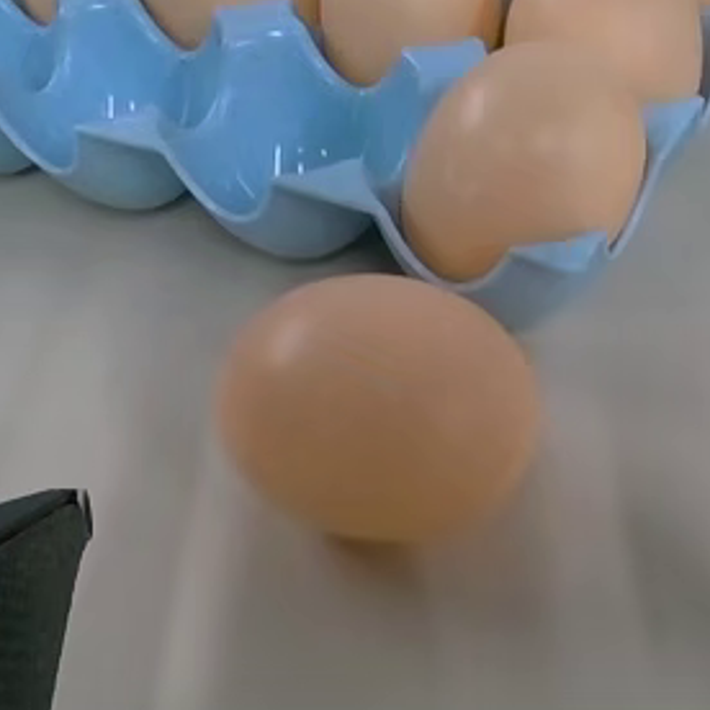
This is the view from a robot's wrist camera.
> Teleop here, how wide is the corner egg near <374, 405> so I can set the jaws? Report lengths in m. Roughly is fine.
0.05 m
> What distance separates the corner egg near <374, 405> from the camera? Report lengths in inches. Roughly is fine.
6 in
